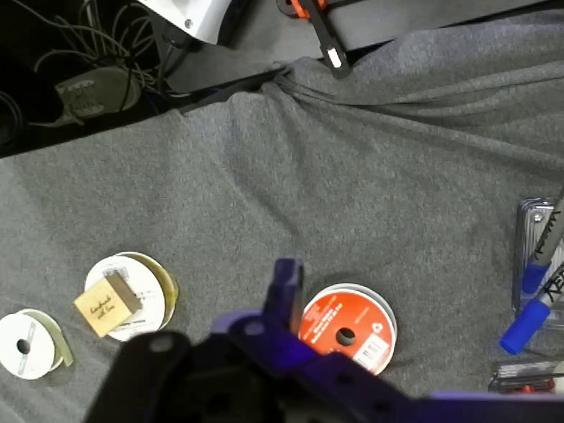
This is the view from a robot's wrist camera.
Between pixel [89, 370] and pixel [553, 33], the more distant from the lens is pixel [89, 370].
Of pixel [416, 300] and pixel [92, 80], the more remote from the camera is pixel [92, 80].
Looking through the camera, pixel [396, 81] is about 47.7 cm away.
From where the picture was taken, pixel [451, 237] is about 50.3 cm away.
